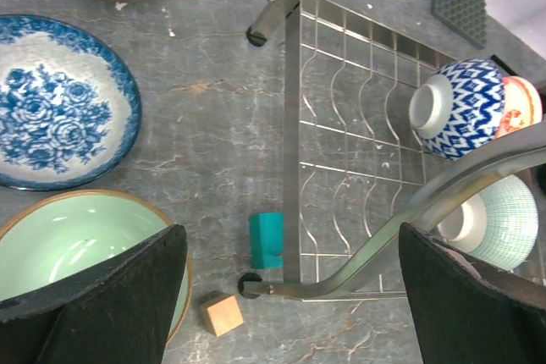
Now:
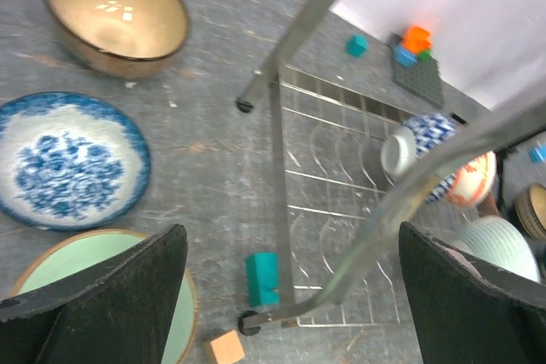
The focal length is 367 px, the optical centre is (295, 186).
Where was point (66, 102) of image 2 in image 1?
[36, 28]
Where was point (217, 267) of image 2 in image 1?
[218, 225]
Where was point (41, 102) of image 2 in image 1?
[4, 27]
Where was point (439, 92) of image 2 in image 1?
[482, 29]
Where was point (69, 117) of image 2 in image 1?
[42, 47]
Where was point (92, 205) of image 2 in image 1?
[76, 154]
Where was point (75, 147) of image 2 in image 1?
[54, 84]
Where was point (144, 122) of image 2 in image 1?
[136, 54]
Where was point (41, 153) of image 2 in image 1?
[12, 90]
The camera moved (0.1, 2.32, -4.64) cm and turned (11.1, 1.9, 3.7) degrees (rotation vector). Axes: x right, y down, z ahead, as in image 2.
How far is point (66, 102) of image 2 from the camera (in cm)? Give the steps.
Same point in image 1: (36, 28)
Lens distortion: small
Corrected for the turn = (36, 28) rotated by (-11.1, -1.9, -3.7) degrees = (26, 120)
Parallax in x = 26 − 66 = -40 px
Pixels from centre = 26 − 295 = -269 px
Depth = (focal length × move right − pixels from centre × move ahead) / parallax = (367 × 0.1 − (-269) × (-4.64)) / (-40) = (36.7 − 1248.16) / (-40) = -1211.46 / (-40) = 30.3 cm
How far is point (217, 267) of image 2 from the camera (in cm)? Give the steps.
Same point in image 1: (218, 225)
Lens distortion: small
Corrected for the turn = (218, 225) rotated by (-11.1, -1.9, -3.7) degrees = (207, 306)
Parallax in y = 306 − 267 = 39 px
Pixels from centre = 306 − 186 = 120 px
Depth = (focal length × move down − pixels from centre × move ahead) / parallax = (367 × 2.32 − 120 × (-4.64)) / 39 = (851.44 − (-556.8)) / 39 = 1408.24 / 39 = 36.1 cm
